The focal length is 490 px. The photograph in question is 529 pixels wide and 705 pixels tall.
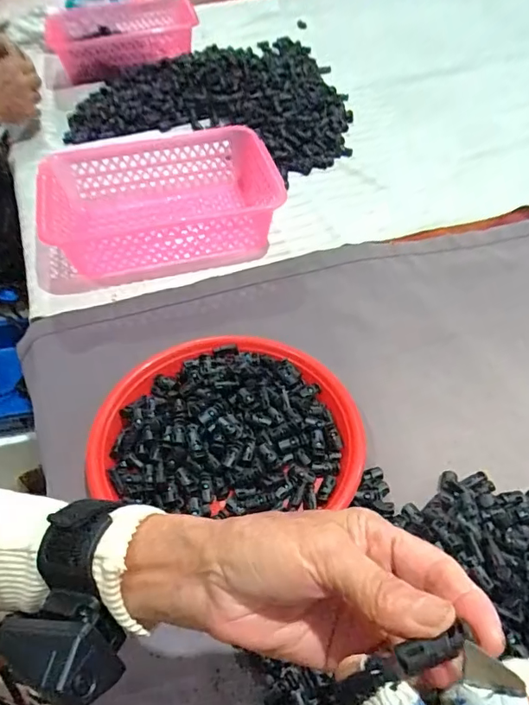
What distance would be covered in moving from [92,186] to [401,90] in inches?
24.50

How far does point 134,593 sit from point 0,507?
0.111m

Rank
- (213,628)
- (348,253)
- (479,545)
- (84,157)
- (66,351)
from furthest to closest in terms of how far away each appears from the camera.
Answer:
(84,157)
(348,253)
(66,351)
(479,545)
(213,628)

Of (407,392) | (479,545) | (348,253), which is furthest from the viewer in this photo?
(348,253)

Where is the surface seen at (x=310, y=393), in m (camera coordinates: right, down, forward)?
(0.048, 0.045, 0.507)

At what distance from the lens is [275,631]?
0.643 ft

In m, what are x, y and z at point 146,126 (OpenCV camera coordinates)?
(-0.216, -0.404, 0.953)

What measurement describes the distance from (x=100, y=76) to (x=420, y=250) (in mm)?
824

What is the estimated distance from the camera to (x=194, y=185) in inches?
31.83

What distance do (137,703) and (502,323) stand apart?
0.551m

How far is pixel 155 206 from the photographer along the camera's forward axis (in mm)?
785

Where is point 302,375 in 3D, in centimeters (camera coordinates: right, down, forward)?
(4.0, 2.7, 51.7)

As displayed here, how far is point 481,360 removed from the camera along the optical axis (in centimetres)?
55.7

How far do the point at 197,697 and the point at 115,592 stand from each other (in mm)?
181

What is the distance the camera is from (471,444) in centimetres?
48.2

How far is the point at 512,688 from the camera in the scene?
0.142 metres

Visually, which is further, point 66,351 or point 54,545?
point 66,351

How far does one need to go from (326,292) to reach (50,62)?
100.8 cm

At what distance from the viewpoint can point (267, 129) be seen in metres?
0.910

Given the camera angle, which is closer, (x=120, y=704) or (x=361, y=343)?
(x=120, y=704)

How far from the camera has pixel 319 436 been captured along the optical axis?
1.536 feet

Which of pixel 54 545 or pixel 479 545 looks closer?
pixel 54 545

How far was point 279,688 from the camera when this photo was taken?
0.334m
